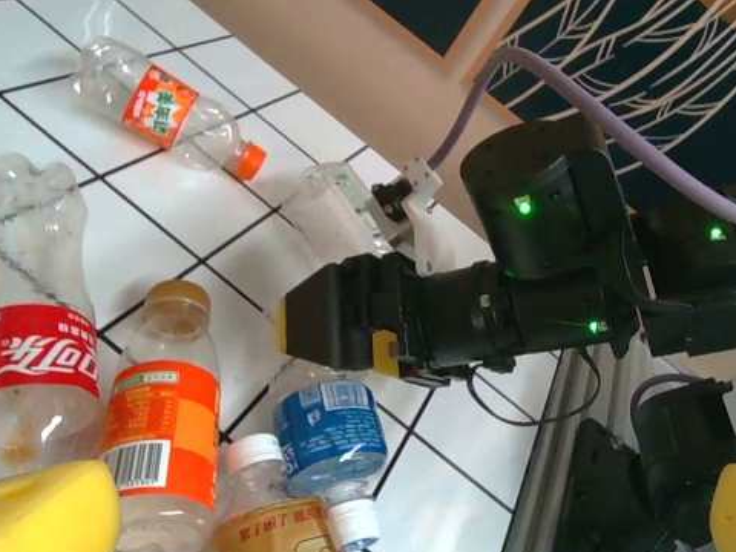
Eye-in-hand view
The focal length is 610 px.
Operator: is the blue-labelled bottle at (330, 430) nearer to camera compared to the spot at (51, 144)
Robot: yes
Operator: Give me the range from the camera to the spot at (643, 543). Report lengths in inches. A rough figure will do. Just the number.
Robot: 17
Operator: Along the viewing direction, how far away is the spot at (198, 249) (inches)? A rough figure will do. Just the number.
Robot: 18
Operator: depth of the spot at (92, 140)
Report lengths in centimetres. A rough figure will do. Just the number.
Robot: 49
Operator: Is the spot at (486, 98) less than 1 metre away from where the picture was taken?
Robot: yes
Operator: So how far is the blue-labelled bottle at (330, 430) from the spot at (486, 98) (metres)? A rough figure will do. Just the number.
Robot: 0.46
